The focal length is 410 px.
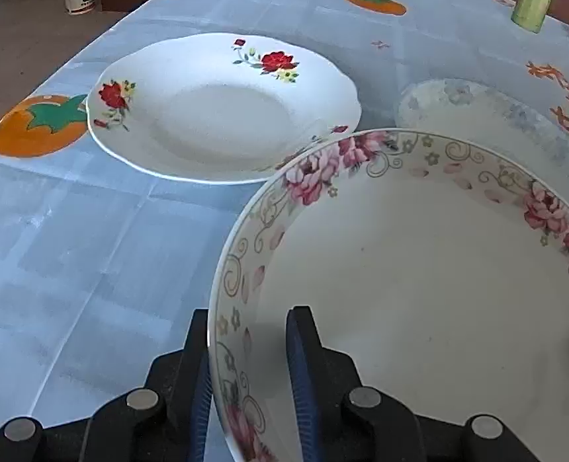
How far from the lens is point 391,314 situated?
0.482ft

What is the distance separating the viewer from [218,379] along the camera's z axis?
0.10m

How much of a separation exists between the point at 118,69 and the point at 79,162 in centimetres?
7.7

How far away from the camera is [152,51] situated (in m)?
0.28

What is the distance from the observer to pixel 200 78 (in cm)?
29.3

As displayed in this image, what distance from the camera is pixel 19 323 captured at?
160mm

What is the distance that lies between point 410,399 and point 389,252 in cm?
5.8

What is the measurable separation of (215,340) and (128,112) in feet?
0.64

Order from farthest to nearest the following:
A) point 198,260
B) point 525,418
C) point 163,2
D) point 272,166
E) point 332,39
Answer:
point 163,2 → point 332,39 → point 272,166 → point 198,260 → point 525,418

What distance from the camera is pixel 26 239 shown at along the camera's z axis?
0.628ft

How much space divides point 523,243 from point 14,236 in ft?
0.86

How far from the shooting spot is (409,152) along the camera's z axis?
6.63 inches

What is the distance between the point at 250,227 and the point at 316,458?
0.08 meters

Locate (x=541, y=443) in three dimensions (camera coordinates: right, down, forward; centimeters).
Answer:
(10.2, 8.3, 12.0)

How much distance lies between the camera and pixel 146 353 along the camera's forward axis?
0.535ft

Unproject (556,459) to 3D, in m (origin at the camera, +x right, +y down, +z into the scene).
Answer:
(0.109, 0.089, 0.114)

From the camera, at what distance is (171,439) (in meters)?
0.07

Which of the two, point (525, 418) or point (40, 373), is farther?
point (40, 373)

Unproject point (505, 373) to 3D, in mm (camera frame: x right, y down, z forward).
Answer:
(88, 56, 137)

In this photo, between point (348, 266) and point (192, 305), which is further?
point (192, 305)

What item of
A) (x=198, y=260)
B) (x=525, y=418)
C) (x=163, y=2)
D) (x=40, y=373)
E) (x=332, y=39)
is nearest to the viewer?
(x=525, y=418)

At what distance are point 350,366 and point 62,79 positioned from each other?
332 mm

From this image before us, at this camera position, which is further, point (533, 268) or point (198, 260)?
point (198, 260)
